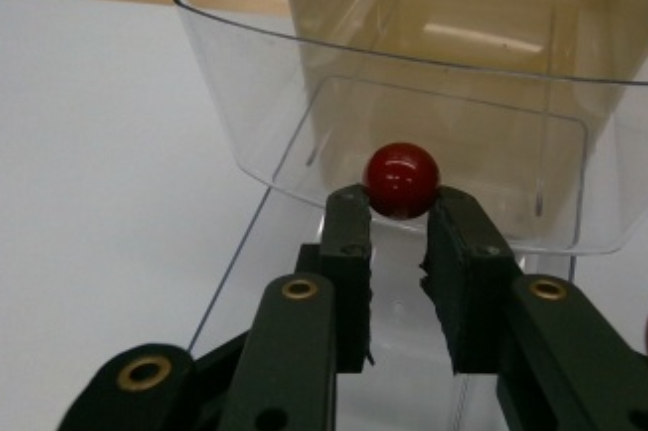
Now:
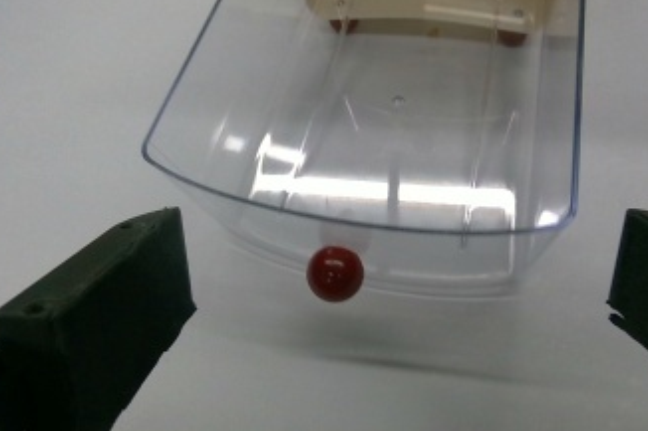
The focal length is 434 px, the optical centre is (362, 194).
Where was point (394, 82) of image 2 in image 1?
[401, 268]
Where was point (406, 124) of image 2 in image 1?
[408, 321]
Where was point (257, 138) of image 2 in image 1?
hidden
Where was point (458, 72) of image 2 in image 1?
hidden
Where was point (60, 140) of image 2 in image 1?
[84, 289]
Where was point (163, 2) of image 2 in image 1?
[194, 138]
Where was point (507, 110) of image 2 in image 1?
hidden
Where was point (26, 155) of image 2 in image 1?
[51, 304]
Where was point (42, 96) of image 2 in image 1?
[72, 234]
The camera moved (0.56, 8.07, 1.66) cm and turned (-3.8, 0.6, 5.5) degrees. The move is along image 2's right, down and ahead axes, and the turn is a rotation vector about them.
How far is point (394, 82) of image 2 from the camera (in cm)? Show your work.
Same point in image 1: (401, 268)
Lens distortion: small
With the camera's turn undone = (401, 268) rotated by (3.8, -0.6, -5.5) degrees = (402, 235)
Disparity in y = 235 - 82 = 153 px
Pixels from centre = 235 - 194 = 41 px
Depth = (focal length * move down - pixels from centre * move ahead) / disparity = (434 * 8.07 - 41 * 1.66) / 153 = (3502.38 - 68.06) / 153 = 3434.32 / 153 = 22.4 cm
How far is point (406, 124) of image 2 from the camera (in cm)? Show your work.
Same point in image 1: (408, 321)
Lens distortion: small
With the camera's turn undone = (408, 321) rotated by (3.8, -0.6, -5.5) degrees = (413, 286)
Disparity in y = 286 - 124 = 162 px
Pixels from centre = 286 - 194 = 92 px
Depth = (focal length * move down - pixels from centre * move ahead) / disparity = (434 * 8.07 - 92 * 1.66) / 162 = (3502.38 - 152.72) / 162 = 3349.66 / 162 = 20.7 cm
